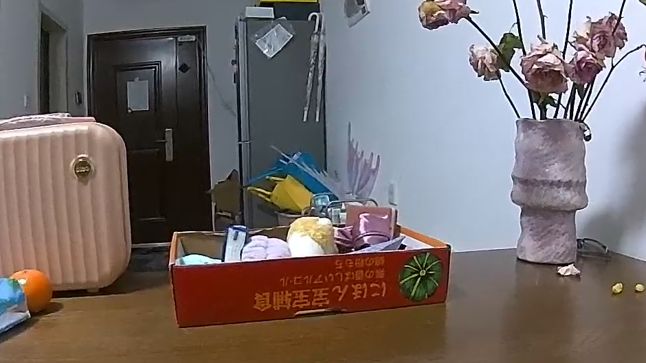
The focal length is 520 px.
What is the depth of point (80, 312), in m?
0.61
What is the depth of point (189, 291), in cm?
55.7
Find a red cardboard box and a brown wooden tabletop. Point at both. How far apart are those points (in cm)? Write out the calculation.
Red cardboard box: at (313, 290), depth ≈ 58.4 cm
Brown wooden tabletop: at (292, 348), depth ≈ 49.9 cm
Gap in the image plane ≈ 5.6 cm
Depth gap = 58.4 - 49.9 = 8.5 cm
Distance = √(gap in the image plane² + depth gap²) = √(5.6² + 8.5²) = 10.2 cm
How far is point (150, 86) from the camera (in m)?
4.81
